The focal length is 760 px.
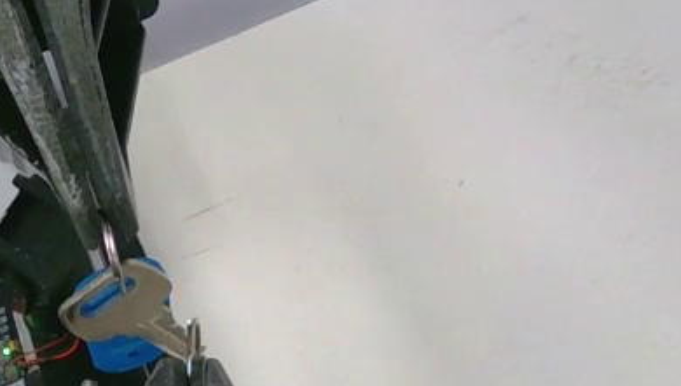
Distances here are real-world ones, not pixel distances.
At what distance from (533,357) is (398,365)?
95mm

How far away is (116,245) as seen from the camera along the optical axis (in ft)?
0.506

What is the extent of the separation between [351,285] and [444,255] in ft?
0.255

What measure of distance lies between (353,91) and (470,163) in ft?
0.453

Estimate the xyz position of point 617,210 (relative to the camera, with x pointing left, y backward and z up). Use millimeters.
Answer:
(-214, -650, -17)

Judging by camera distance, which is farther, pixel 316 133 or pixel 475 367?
pixel 316 133

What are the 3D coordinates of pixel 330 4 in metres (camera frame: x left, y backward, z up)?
(0.015, -0.835, 0.197)

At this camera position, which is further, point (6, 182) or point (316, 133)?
point (316, 133)

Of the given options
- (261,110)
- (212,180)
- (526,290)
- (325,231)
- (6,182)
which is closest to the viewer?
(6,182)

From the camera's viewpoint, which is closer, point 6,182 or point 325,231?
point 6,182

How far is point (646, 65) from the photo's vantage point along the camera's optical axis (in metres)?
0.746

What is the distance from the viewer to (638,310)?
1.943ft

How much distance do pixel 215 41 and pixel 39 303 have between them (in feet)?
1.346

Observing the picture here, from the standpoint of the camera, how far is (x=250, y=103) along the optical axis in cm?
75.1

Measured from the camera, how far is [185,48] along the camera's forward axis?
2.817 ft

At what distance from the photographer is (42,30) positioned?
0.151 metres

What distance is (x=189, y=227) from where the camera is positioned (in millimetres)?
661

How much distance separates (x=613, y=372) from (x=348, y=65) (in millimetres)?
379

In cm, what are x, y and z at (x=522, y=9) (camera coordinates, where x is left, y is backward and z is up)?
(-17.1, -80.5, 17.6)

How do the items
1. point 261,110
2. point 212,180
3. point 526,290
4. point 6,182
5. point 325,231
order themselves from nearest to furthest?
point 6,182, point 526,290, point 325,231, point 212,180, point 261,110

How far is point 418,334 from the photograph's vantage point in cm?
58.6

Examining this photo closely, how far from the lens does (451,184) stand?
674 mm

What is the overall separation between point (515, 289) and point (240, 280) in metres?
0.216
